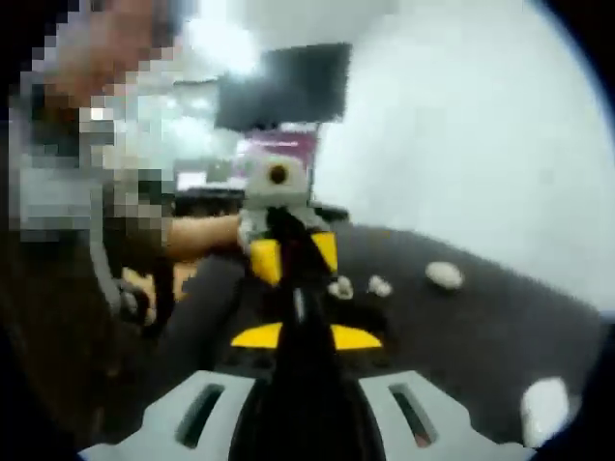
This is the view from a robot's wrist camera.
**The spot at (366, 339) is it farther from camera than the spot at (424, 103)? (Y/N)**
N.

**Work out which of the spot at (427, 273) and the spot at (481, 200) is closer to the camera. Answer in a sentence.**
The spot at (427, 273) is nearer the lens.

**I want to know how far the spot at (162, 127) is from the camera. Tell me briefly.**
Looks like 201.1 centimeters.

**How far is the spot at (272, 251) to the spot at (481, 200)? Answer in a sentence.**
That's roughly 65.8 centimeters.

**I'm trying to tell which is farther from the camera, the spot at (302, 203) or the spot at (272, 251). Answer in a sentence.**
The farther one is the spot at (302, 203).

